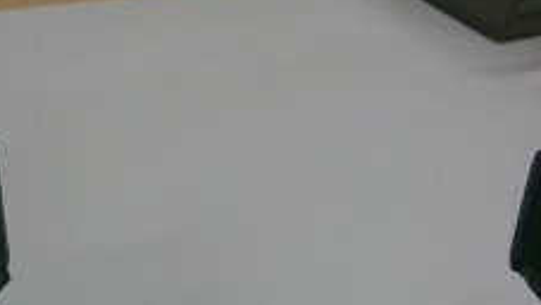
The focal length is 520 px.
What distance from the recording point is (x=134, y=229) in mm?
221

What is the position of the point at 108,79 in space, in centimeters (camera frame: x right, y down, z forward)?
(-10.1, -4.5, 31.3)

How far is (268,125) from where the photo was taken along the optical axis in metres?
0.29

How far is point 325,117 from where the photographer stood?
0.982ft

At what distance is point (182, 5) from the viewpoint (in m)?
0.41

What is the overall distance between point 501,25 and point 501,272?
222 millimetres

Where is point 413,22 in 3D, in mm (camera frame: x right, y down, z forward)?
(108, -99, 409)

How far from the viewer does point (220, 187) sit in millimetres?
247

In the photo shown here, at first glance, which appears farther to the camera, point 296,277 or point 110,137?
point 110,137

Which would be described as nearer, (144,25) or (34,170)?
(34,170)

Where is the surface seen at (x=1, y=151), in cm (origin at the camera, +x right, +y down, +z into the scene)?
(-13.9, -0.1, 25.3)

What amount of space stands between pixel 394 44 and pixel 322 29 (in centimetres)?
5.2

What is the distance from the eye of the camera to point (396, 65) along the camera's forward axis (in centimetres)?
35.4

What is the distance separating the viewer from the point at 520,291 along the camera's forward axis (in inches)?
8.54

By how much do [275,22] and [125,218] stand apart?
22.2 cm

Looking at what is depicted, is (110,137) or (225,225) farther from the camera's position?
(110,137)

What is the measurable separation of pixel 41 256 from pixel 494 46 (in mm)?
333

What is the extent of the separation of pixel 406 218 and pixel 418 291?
4.0 cm

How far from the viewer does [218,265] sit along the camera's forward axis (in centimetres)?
21.0

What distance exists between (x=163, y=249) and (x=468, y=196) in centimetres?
14.6

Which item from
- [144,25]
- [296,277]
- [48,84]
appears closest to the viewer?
[296,277]

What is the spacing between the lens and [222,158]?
26.4 cm

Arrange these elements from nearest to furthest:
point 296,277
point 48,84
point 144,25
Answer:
1. point 296,277
2. point 48,84
3. point 144,25
